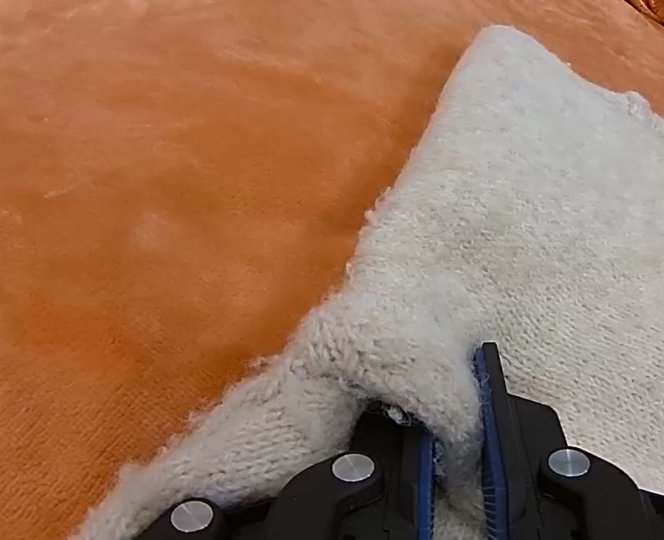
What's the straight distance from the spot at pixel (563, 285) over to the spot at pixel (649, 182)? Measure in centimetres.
9.0
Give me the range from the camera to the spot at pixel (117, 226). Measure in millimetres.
120
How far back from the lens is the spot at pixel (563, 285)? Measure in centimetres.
14.2
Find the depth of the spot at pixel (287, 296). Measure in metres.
0.124
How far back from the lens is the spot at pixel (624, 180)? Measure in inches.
7.1
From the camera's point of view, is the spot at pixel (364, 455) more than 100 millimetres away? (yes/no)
no
